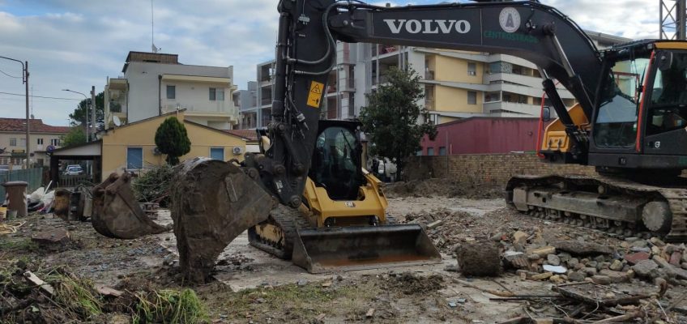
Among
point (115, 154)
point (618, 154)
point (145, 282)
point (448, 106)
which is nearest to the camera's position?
point (145, 282)

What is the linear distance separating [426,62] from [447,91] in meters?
2.76

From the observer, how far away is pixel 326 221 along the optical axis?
25.1 feet

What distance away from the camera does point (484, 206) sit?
1625 centimetres

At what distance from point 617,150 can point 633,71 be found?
1210 millimetres

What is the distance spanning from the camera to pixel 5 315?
3953 mm

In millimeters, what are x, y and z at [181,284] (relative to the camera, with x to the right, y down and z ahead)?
(-1785, 1349, 5953)

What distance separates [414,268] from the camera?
23.3ft

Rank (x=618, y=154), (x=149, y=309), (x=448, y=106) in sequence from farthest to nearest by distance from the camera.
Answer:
(x=448, y=106), (x=618, y=154), (x=149, y=309)

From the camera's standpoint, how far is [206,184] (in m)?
5.95

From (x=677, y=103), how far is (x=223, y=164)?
653cm

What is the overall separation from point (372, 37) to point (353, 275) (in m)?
3.09

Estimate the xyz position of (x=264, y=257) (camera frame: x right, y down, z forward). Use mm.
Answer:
(-1193, 1438, 8180)

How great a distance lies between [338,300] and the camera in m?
5.54

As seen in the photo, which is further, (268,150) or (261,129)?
(261,129)

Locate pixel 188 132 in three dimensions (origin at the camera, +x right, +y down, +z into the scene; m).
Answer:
(-8.68, -1.65, 30.31)

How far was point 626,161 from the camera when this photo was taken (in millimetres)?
8133

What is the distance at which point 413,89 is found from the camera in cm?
2530

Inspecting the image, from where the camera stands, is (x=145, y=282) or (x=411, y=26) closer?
(x=145, y=282)

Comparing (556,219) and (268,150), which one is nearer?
(268,150)

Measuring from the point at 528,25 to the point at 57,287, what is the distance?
689 cm

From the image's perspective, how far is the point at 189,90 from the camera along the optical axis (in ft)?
142

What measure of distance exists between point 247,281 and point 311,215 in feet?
4.97
